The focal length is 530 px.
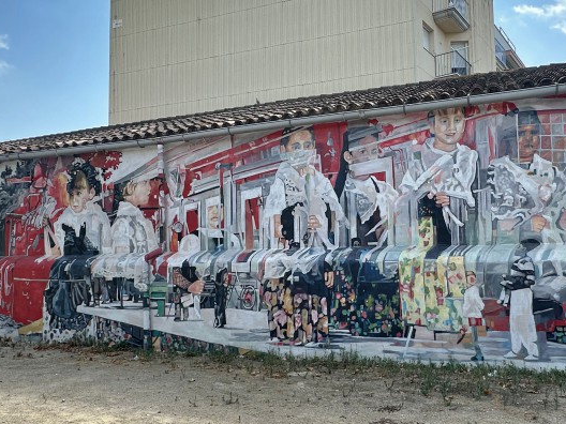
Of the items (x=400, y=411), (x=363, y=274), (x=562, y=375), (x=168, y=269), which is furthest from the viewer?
(x=168, y=269)

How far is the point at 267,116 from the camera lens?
853 cm

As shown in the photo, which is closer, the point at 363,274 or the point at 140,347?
the point at 363,274

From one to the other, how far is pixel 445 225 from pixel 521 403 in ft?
9.02

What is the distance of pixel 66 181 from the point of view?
10.4m

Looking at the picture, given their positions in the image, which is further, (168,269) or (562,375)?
(168,269)

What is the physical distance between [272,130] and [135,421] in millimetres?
4955

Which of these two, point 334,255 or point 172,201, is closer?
point 334,255

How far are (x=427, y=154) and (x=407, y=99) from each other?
84 centimetres

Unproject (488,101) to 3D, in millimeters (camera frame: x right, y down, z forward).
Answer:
(2800, -1515, 7010)

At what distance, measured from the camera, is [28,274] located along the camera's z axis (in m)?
10.5

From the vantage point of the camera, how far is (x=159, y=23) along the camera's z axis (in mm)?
23982

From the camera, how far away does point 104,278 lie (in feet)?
31.9

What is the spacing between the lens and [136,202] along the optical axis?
31.8ft

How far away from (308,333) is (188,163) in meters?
3.61

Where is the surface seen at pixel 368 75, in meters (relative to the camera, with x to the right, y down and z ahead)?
(3.16, -5.05, 19.40)

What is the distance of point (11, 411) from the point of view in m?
5.58

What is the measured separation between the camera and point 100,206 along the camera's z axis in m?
10.1

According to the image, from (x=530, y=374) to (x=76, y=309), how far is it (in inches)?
303

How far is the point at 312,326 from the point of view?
26.1ft

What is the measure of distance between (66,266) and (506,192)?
775 centimetres

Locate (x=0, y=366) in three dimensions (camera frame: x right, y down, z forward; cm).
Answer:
(-406, 224, 804)

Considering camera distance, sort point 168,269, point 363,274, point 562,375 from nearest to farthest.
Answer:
point 562,375 → point 363,274 → point 168,269
